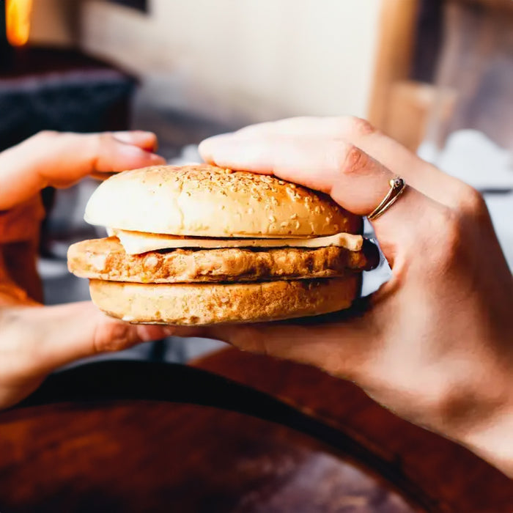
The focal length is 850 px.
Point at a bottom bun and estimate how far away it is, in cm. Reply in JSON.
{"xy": [221, 301], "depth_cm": 30.0}
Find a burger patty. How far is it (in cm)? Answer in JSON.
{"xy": [215, 263], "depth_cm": 29.8}
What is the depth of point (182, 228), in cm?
29.9
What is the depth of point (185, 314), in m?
0.301
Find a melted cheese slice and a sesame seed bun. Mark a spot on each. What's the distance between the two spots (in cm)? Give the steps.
Melted cheese slice: at (198, 242), depth ≈ 30.7 cm
Sesame seed bun: at (215, 204), depth ≈ 30.2 cm
Gap in the image plane ≈ 1.5 cm
Depth gap = 30.7 - 30.2 = 0.5 cm
Distance = √(gap in the image plane² + depth gap²) = √(1.5² + 0.5²) = 1.6 cm
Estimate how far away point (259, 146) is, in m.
0.321
